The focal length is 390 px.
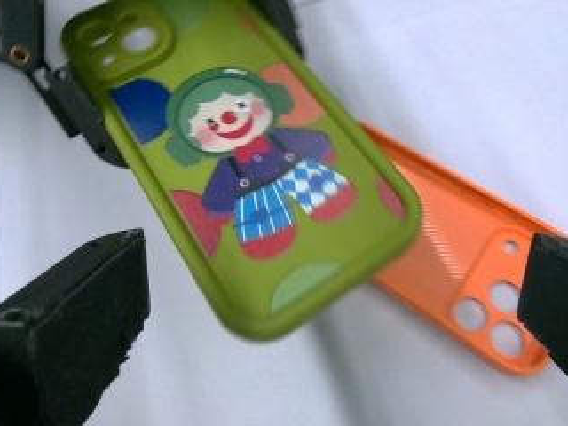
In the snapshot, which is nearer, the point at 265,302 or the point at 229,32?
the point at 265,302

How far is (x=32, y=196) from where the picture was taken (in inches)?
9.13

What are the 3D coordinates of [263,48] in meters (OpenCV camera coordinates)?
(-0.008, -0.064, 0.151)

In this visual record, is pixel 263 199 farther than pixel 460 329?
No

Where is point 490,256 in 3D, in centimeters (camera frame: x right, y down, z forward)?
(10.9, 2.3, 19.9)

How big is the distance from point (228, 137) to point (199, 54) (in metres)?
0.040

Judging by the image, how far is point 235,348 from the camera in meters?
0.191

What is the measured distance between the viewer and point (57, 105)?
0.140 metres

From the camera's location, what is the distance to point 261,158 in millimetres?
134

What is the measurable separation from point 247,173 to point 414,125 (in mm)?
147

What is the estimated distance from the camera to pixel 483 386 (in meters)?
0.177

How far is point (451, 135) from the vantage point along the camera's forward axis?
23.3 cm

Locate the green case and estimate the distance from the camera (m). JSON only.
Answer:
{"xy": [256, 178], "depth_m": 0.131}

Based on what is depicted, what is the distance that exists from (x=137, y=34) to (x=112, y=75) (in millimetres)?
20

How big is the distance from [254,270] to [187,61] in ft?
0.286

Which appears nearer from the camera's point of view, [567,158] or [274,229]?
[274,229]

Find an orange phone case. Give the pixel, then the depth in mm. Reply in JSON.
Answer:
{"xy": [451, 258], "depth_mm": 200}

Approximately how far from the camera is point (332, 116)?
0.449ft

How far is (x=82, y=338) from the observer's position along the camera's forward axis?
0.202 ft
